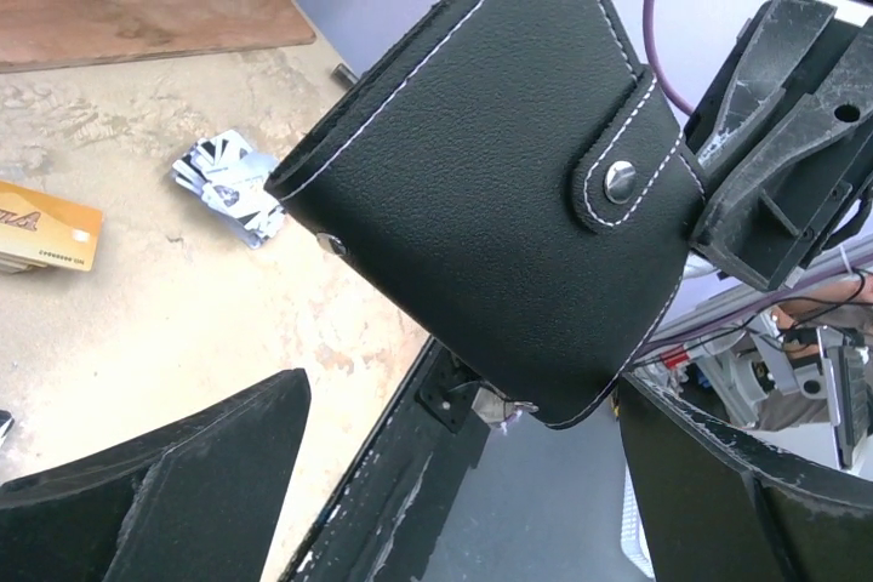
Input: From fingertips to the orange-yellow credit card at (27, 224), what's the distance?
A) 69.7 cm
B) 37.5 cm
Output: B
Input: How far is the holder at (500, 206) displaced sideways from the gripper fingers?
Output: 1.0 cm right
